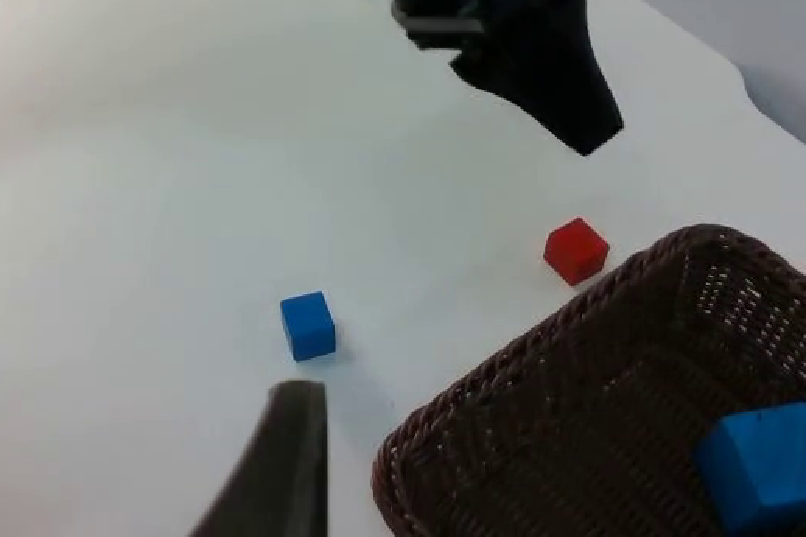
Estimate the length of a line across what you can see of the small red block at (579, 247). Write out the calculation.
Real span ≈ 3.6 cm
Endpoints: (557, 272), (594, 232)
Apparent span = √((594 − 557)² + (272 − 232)²) = 54 px
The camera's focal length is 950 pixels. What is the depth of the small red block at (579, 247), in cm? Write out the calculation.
Depth = focal length × real span ÷ apparent span = 950 × 3.6 ÷ 54 = 63.3 cm
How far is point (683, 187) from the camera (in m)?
0.699
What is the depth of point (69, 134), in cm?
72.8
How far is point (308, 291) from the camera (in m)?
0.634
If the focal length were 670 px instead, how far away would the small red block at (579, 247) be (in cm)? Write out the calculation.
Depth = focal length × real span ÷ apparent span = 670 × 3.6 ÷ 54 = 44.7 cm
